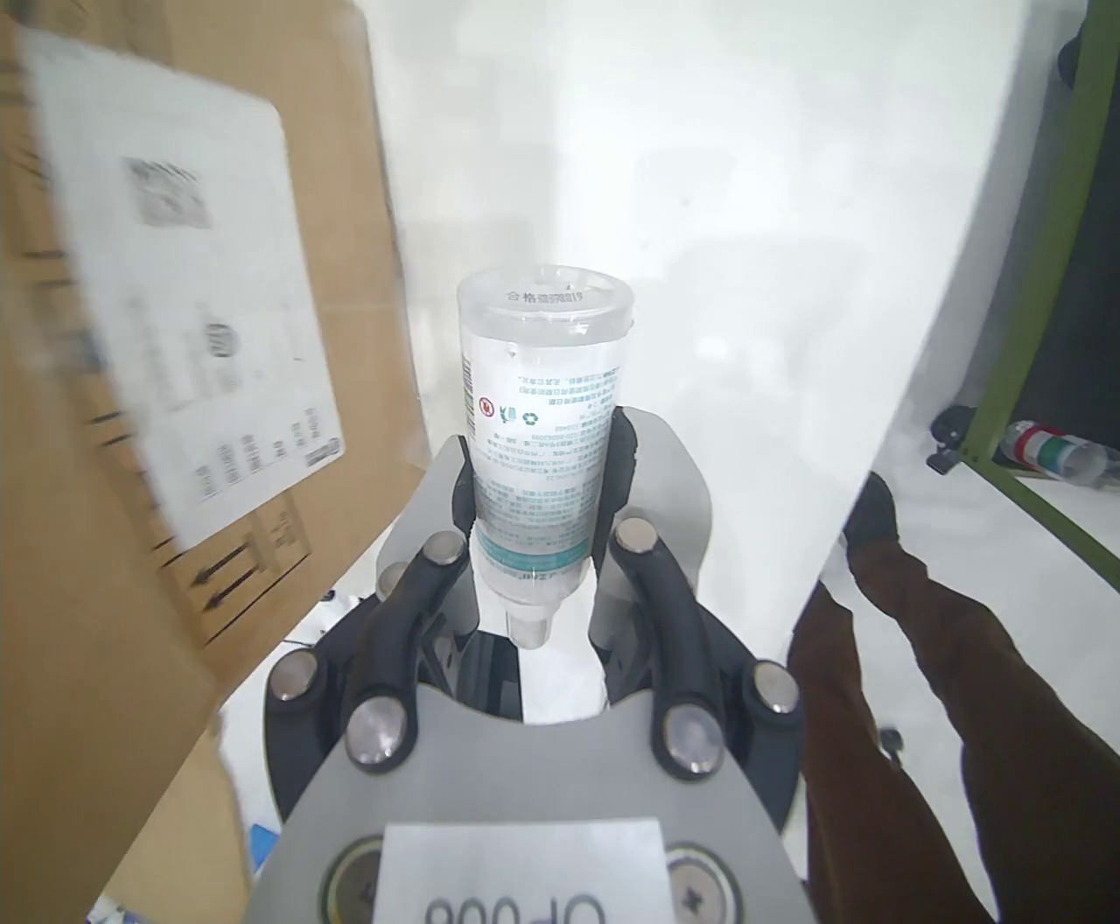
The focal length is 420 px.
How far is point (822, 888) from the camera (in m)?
0.427
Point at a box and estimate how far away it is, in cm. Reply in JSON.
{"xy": [126, 633], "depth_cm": 10.5}
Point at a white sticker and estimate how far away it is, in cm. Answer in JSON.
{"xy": [169, 168], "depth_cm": 10.9}
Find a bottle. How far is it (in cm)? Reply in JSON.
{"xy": [542, 335], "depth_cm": 8.5}
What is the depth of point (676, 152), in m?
0.165
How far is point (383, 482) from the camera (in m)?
0.219
